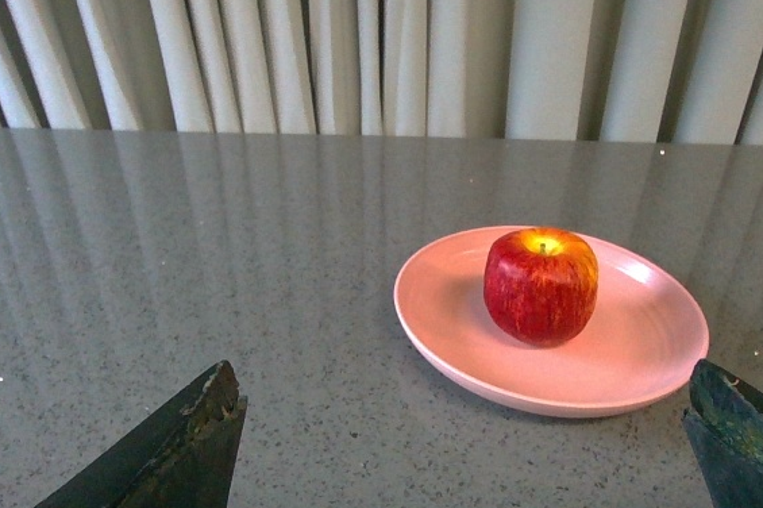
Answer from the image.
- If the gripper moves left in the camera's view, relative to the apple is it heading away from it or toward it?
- Away from it.
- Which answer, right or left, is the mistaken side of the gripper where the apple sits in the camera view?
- Left.
